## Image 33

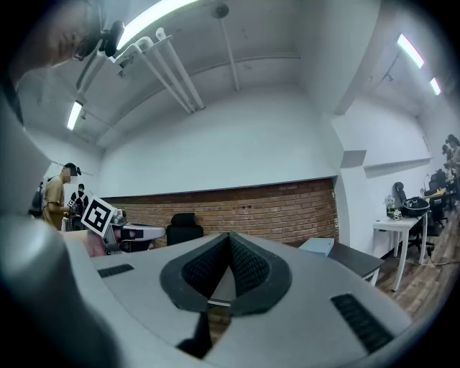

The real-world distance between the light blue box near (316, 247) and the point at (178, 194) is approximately 165.1 cm.
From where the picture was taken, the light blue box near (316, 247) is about 63.5 cm away.
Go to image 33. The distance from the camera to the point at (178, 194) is 143.8 cm.
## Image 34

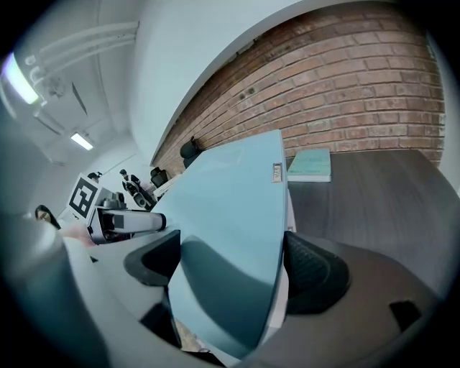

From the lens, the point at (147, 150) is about 213.7 cm away.
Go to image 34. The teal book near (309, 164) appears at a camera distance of 39.4 cm.
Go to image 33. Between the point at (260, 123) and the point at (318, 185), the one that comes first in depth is the point at (318, 185).
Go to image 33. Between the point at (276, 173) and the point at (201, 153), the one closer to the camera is the point at (276, 173).
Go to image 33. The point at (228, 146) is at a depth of 127.5 cm.
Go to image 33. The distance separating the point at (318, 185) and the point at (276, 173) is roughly 56.1 cm.
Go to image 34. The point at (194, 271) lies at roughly 6.5 cm from the camera.
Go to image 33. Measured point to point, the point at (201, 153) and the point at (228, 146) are 36.9 cm apart.
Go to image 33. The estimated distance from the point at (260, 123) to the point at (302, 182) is 87.7 cm.
